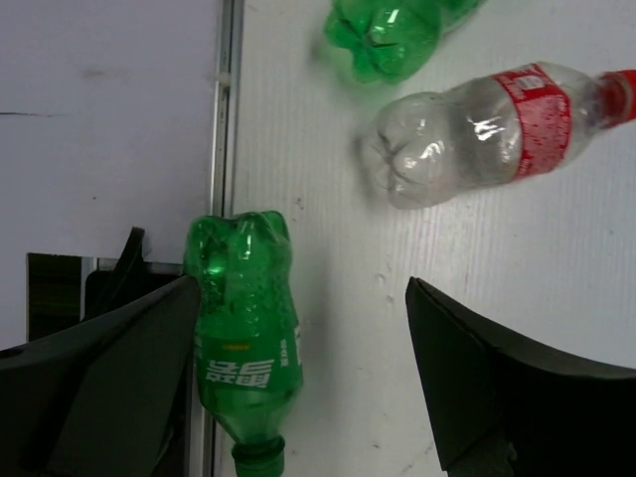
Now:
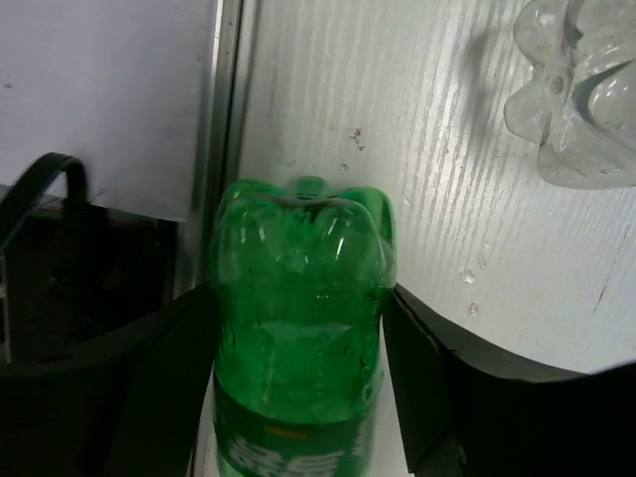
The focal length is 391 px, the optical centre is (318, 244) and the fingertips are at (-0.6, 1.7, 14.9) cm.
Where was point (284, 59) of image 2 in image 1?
[252, 164]
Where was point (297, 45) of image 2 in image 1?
[258, 157]
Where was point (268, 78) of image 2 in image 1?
[244, 176]
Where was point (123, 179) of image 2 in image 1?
[164, 241]
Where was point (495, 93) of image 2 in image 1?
[370, 169]
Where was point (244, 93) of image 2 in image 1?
[231, 186]
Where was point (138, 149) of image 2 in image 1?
[172, 222]
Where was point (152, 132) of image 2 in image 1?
[179, 212]
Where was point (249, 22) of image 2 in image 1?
[231, 147]
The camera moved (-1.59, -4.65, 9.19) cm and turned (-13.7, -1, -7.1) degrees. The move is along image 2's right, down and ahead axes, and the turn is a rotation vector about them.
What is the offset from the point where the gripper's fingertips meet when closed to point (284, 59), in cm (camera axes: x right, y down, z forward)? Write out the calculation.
In image 1: (252, 164)
Lens distortion: small
With the camera's turn undone = (252, 164) rotated by (13.7, 1, 7.1) degrees = (271, 52)
Parallax in x = 271 - 284 = -13 px
Pixels from centre = 271 - 318 = -47 px
Depth = (focal length · move right - pixels from centre · move ahead) / parallax = (391 · (-1.59) - (-47) · 9.19) / (-13) = (-621.69 - (-431.93)) / (-13) = -189.76 / (-13) = 14.6 cm
Right of the camera = (x - centre x) · depth / focal length = (284 - 318) · 14.6 / 391 = -1.3 cm
Down from the camera = (y - centre y) · depth / focal length = (59 - 244) · 14.6 / 391 = -6.9 cm
From the fingertips = (right, down, depth) - fingertips = (-1.3, -6.9, 14.6) - (-0.6, 1.7, 14.9) = (-0.7, -8.6, -0.3) cm
Between the fingers? no
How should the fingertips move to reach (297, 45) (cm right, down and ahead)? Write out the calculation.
In image 1: (258, 157)
Lens distortion: small
With the camera's turn undone = (258, 157) rotated by (13.7, 1, 7.1) degrees = (278, 45)
Parallax in x = 278 - 297 = -19 px
Pixels from centre = 278 - 318 = -40 px
Depth = (focal length · move right - pixels from centre · move ahead) / parallax = (391 · (-1.59) - (-40) · 9.19) / (-19) = (-621.69 - (-367.6)) / (-19) = -254.09 / (-19) = 13.4 cm
Right of the camera = (x - centre x) · depth / focal length = (297 - 318) · 13.4 / 391 = -0.7 cm
Down from the camera = (y - centre y) · depth / focal length = (45 - 244) · 13.4 / 391 = -6.8 cm
From the fingertips = (right, down, depth) - fingertips = (-0.7, -6.8, 13.4) - (-0.6, 1.7, 14.9) = (-0.1, -8.5, -1.5) cm
Between the fingers? no
